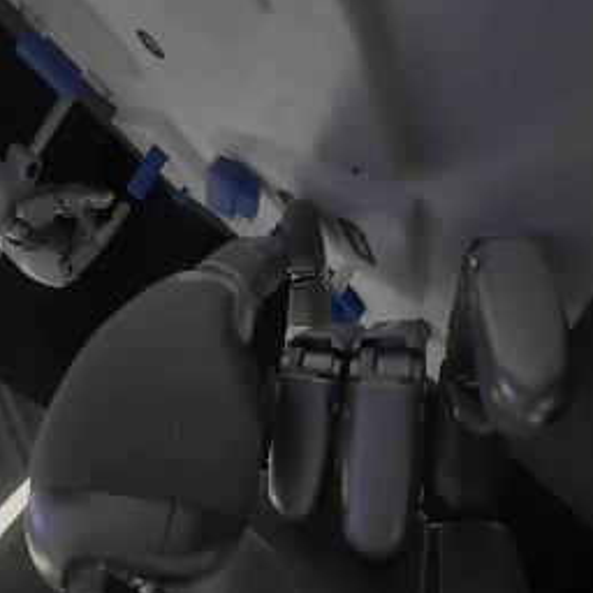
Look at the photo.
[request] I need to know: is the point at (434, 149) nearer the camera than the point at (304, 205) is?
[reply] Yep
[request] Has the point at (364, 251) got more than 64 millimeters of space between it and the camera?
[reply] Yep
[request] Is the point at (216, 1) set back farther from the camera than the point at (19, 237)?
[reply] Nope
[request] The point at (462, 170) or the point at (33, 38), which one's closer?
[reply] point at (462, 170)
[request] Give me the direct distance from the point at (304, 205) to the point at (19, 237). (in millimeters) Leave out the unit.
[reply] 382
[request] What's the straight distance from the point at (33, 38) over to the point at (364, 251) (millimeters)? Leave out the unit.
[reply] 255
